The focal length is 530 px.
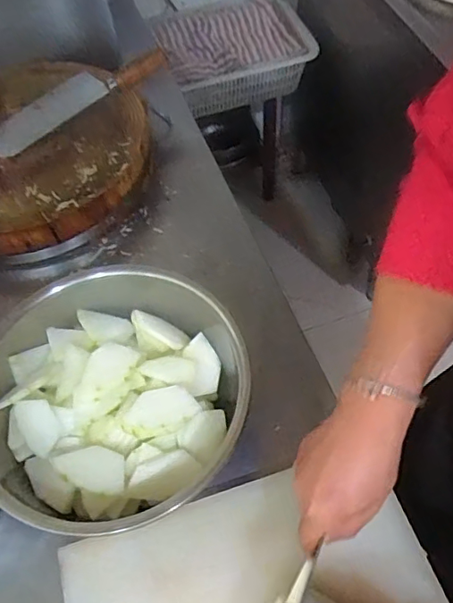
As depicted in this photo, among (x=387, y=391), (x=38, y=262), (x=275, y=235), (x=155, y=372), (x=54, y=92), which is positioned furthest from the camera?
(x=275, y=235)

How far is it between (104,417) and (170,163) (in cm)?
52.7

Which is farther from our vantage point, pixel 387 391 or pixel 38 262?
pixel 38 262

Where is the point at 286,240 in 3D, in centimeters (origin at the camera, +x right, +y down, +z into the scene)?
(18.6, -18.7, 167.5)

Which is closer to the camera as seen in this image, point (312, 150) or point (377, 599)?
point (377, 599)

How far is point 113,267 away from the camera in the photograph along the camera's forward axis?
606mm

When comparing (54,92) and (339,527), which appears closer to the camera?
(339,527)

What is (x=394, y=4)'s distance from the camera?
146.0cm

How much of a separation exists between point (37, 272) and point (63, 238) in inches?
2.60

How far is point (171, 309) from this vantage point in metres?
0.626

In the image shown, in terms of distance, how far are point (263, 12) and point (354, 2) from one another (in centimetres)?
24.1

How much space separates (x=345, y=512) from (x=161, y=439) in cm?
21.3

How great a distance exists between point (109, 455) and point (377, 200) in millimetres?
1364

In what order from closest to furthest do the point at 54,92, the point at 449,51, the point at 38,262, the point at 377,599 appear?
the point at 377,599 → the point at 38,262 → the point at 54,92 → the point at 449,51

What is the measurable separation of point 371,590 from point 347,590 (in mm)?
23

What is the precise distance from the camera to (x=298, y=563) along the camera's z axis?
0.499 m

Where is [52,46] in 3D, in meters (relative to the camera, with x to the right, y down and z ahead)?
(-0.418, -0.606, 1.308)

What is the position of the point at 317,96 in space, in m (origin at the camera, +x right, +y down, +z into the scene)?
(0.269, -0.603, 1.623)

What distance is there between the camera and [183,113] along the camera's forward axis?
0.915m

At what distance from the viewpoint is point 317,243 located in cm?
166.4

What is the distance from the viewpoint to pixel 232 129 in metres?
1.628

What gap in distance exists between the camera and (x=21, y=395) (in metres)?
0.555

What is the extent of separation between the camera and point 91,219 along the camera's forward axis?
2.463 ft
